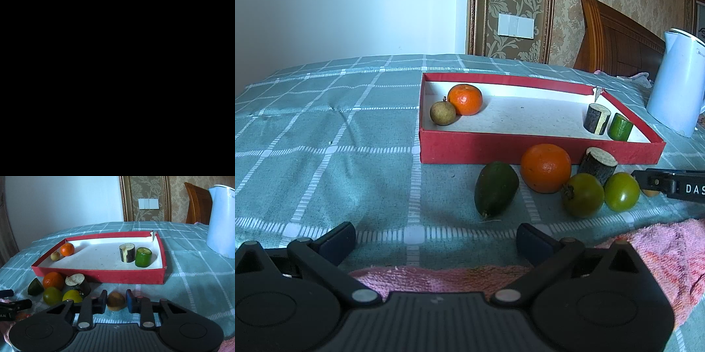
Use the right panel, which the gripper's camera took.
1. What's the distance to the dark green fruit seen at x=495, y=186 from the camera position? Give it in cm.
16.3 centimetres.
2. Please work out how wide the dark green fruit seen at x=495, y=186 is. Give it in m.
0.029 metres.
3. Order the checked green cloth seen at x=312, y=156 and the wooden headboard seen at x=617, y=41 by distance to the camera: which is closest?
The checked green cloth.
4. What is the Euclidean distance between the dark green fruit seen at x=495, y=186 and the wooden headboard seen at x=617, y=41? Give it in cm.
141.0 centimetres.
